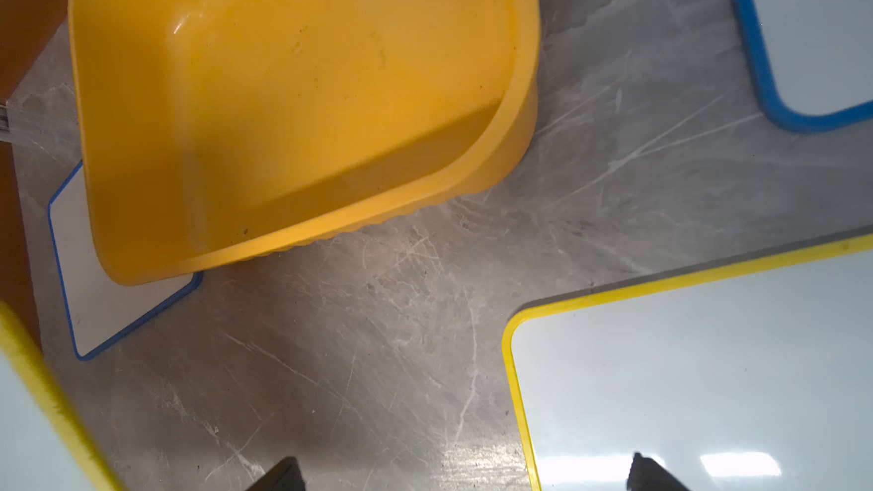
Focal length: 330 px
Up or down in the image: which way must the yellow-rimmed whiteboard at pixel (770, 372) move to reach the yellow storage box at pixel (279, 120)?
up

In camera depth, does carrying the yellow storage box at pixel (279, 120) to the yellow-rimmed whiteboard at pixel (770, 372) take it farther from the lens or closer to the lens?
closer

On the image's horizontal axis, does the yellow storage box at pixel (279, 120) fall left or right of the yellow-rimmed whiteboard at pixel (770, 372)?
left

